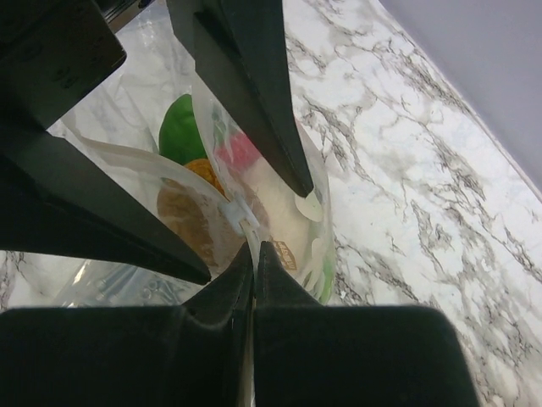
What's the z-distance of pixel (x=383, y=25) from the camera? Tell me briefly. Close to 54.1 centimetres.
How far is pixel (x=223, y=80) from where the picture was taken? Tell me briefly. 10.3 centimetres or so.
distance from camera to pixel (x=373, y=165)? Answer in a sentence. Pixel (x=373, y=165) sits about 43.3 centimetres away.
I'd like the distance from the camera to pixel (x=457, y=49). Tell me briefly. 48.5 centimetres, roughly.
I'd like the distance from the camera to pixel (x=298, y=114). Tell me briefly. 45.3 centimetres, roughly.
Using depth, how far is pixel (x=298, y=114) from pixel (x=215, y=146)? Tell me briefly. Estimated: 32.0 centimetres.
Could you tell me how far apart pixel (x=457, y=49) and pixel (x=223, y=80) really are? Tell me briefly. 51.5 centimetres
